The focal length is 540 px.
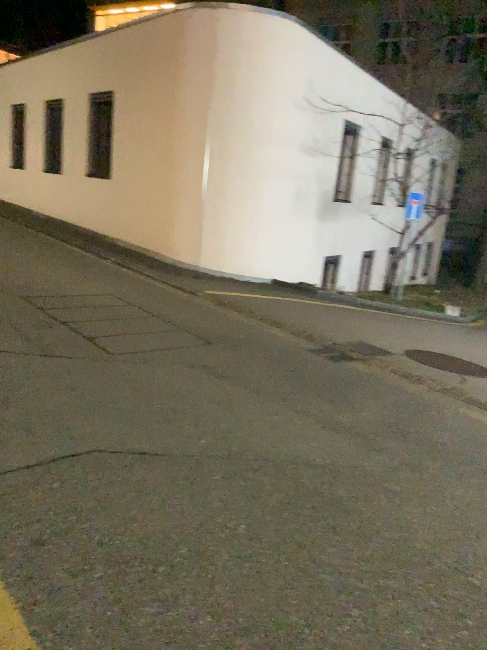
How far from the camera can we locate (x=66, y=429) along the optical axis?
336cm

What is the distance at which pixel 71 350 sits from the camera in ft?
15.6

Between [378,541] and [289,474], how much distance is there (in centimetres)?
68

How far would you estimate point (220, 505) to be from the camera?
2811 millimetres

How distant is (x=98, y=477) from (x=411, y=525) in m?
1.69

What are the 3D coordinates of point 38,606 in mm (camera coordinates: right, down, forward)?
(-762, 1075, 2006)

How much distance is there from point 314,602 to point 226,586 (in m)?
0.37

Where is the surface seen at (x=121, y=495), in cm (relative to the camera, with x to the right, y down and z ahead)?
(-62, 91, 277)

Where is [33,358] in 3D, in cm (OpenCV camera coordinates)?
(-173, 33, 443)

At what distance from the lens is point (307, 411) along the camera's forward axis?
422 cm

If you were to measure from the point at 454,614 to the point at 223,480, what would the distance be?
1315 millimetres

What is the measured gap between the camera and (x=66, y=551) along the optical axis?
91.0 inches

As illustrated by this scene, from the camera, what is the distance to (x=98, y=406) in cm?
376

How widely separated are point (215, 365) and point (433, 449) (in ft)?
6.60

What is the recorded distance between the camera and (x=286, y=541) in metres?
2.60

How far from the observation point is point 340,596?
2279 millimetres

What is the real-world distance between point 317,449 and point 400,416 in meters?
1.10

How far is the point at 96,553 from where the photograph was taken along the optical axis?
7.61 feet
